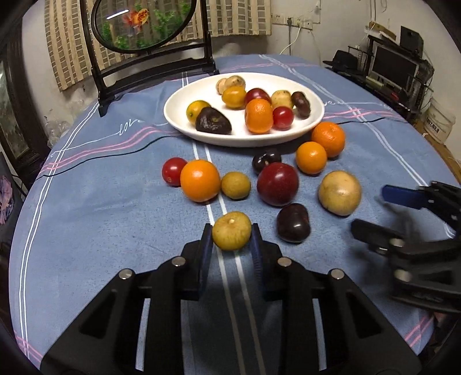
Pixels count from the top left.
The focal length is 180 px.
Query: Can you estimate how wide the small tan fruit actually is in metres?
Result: 0.025
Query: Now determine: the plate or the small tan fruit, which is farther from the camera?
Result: plate
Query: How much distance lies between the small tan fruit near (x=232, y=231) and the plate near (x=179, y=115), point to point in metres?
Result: 0.220
